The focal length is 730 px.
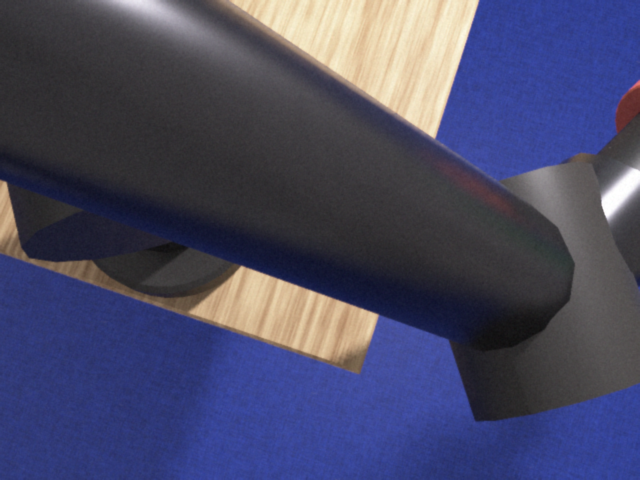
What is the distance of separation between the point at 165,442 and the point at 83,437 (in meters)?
0.144

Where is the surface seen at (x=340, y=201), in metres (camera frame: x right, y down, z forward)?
(0.006, -0.012, 0.223)

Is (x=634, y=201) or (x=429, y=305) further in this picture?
(x=634, y=201)

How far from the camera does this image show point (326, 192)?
21.9 cm

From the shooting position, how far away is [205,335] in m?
1.315

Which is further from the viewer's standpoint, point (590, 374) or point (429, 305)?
point (590, 374)

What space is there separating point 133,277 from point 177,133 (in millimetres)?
304

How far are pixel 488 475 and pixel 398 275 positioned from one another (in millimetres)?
1128

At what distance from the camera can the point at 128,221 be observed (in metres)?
0.207

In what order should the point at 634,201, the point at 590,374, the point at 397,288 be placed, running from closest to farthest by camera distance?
the point at 397,288, the point at 590,374, the point at 634,201

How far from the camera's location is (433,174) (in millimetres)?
253

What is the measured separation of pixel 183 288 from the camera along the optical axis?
47.2cm

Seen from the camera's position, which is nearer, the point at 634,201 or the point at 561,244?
the point at 561,244

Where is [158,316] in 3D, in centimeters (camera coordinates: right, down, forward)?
(-29.2, 13.8, 132.0)

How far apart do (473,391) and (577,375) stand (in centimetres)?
5.4

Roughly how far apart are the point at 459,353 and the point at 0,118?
25.4 centimetres

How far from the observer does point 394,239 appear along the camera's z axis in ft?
0.801

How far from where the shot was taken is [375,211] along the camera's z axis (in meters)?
0.233

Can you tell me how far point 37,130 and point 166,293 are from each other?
315 millimetres

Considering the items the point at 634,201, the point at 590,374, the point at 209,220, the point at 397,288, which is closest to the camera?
the point at 209,220

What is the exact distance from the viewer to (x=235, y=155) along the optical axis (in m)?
0.196

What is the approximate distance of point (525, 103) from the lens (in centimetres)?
140.4

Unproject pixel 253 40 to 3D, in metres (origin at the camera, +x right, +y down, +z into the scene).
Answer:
(-0.018, -0.055, 0.201)
